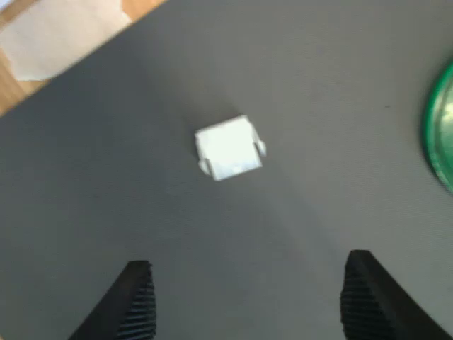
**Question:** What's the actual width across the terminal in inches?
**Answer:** 1.2

